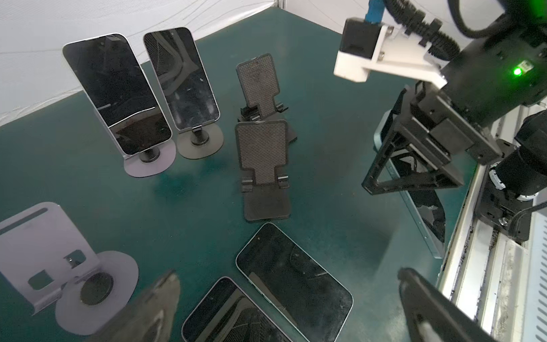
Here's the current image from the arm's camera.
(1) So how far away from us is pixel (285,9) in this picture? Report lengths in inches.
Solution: about 31.6 inches
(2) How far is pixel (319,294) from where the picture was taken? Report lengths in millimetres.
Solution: about 290 millimetres
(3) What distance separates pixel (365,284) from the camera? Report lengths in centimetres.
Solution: about 29.8 centimetres
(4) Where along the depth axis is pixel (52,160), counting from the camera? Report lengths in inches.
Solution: about 16.1 inches
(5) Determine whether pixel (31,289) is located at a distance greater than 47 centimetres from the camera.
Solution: no
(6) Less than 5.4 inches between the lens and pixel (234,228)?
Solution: no
